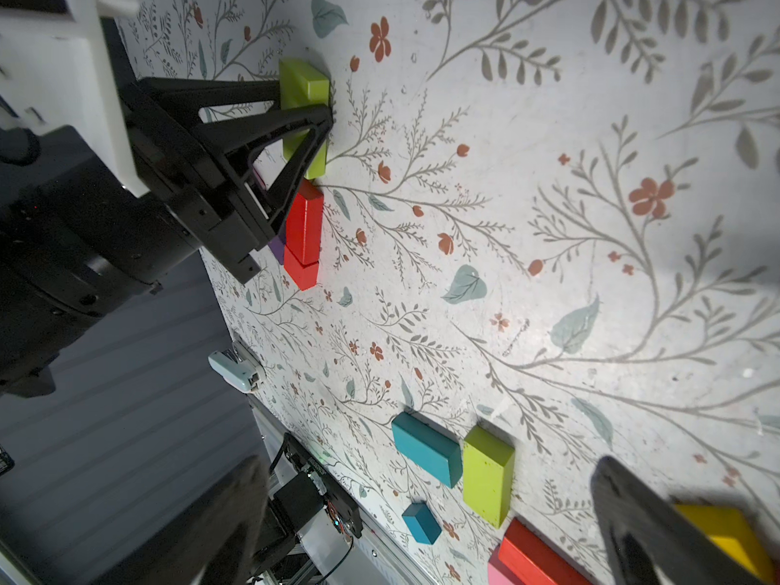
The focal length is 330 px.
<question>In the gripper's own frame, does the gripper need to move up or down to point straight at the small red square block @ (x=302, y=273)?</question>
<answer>down</answer>
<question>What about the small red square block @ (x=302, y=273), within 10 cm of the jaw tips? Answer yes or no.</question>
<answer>no</answer>
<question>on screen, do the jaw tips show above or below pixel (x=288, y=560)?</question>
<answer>above</answer>
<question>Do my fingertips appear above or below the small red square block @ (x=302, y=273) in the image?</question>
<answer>below</answer>
